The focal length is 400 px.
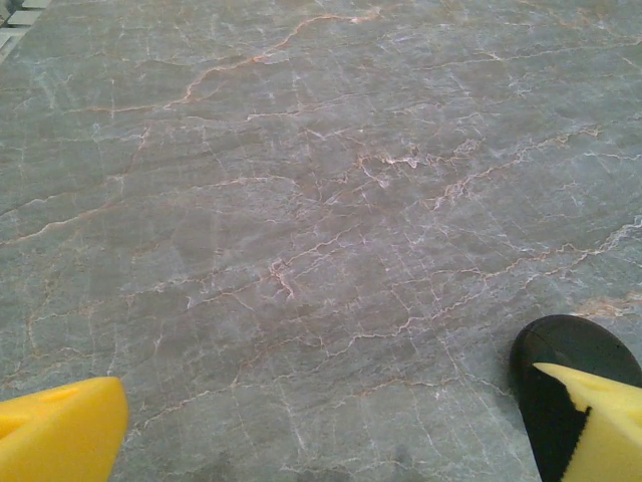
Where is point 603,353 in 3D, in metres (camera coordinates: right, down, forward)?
(0.116, 0.045, 0.158)

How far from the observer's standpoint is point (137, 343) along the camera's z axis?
0.178 metres

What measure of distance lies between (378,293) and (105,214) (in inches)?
6.08

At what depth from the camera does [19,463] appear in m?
0.064

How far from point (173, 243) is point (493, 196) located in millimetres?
180

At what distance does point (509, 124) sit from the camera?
0.853ft

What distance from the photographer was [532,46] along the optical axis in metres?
0.310

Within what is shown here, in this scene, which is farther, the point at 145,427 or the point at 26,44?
the point at 26,44

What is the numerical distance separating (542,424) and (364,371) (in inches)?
3.58

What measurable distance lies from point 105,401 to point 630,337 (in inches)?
8.41

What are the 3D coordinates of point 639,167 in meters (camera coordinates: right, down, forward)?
(0.198, -0.046, 0.239)

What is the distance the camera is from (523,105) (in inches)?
10.63

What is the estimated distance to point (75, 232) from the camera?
0.211 metres

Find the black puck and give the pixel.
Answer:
[562, 362]

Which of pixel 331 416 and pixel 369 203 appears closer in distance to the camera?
pixel 331 416

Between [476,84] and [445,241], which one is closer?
[445,241]

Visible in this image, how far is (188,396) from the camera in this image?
166mm

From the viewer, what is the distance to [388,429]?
15.9cm
